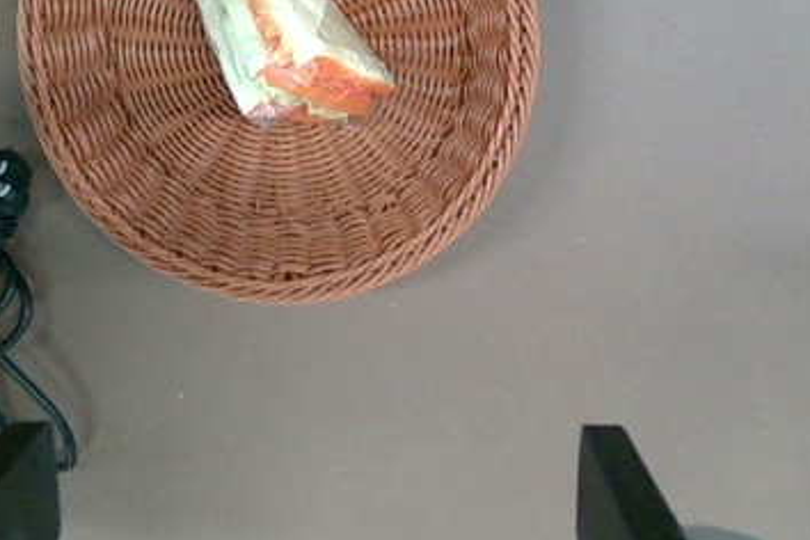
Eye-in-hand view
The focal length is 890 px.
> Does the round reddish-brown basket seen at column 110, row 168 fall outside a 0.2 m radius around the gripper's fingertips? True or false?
true
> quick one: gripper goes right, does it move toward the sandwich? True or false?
false
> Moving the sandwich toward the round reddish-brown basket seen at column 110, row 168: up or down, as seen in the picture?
down
